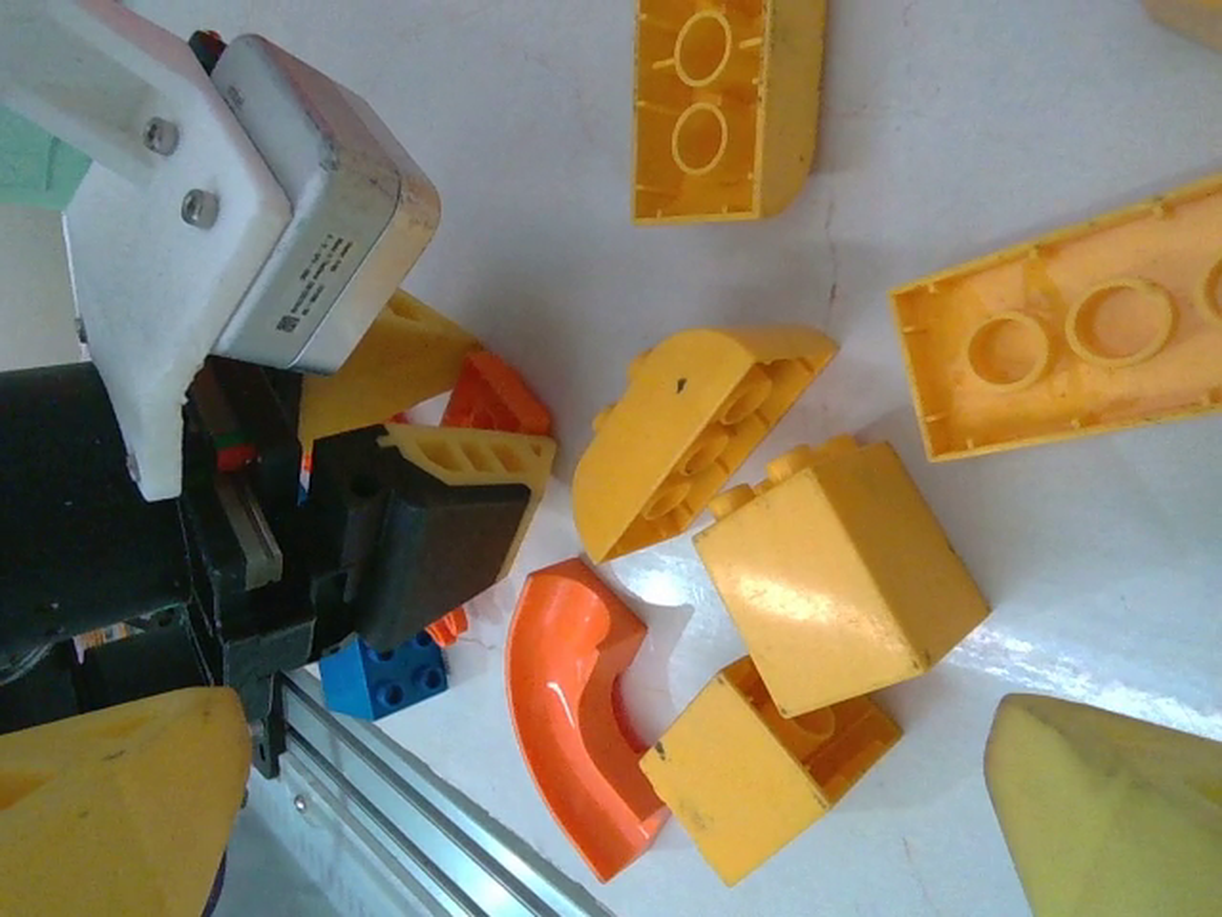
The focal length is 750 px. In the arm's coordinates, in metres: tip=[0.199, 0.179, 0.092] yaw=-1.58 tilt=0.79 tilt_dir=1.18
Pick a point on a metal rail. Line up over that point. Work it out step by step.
Metal rail: pixel (419, 822)
Spot straight below the gripper: (819, 611)
Error right in the image: about -0.196 m
Error up in the image: about -0.166 m
Image right, in the arm's axes = (cos(yaw), sin(yaw)) = (cos(-1.58), sin(-1.58)) = (-0.009, -1.000)
Image up, in the arm's axes = (-sin(yaw), cos(yaw)) = (1.000, -0.009)
Move = error right * image right + error up * image up = -0.196 * (-0.009, -1.000) + (-0.166) * (1.000, -0.009) = (-0.164, 0.197) m
Goal = tip + move = (0.199, 0.179) + (-0.164, 0.197) = (0.035, 0.376) m
Distance to move = sqrt((-0.164)^2 + 0.197^2) = 0.256 m
Lined up to begin with (within 0.02 m)? 0.256 >= 0.02, so no
